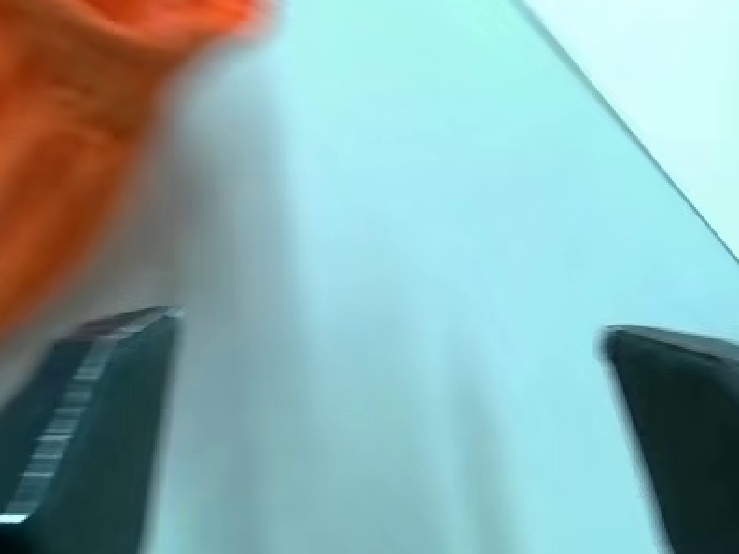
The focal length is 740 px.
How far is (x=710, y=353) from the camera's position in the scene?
0.081 m

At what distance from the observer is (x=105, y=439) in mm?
67

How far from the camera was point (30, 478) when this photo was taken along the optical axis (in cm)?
5.8

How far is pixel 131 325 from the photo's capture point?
0.084 metres

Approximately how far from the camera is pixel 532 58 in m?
0.308

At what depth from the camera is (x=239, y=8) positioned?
0.145 meters

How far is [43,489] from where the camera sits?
2.27 inches

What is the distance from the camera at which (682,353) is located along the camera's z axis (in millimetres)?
85
